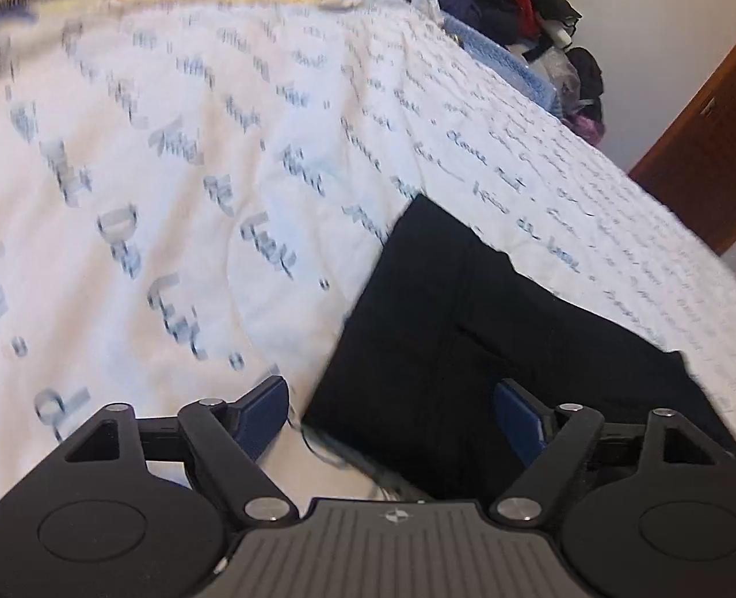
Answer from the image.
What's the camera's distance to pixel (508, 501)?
about 0.062 m
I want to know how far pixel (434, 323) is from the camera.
about 0.224 m
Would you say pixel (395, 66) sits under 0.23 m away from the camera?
no
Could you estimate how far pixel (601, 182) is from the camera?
about 0.575 m
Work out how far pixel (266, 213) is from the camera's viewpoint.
about 0.232 m
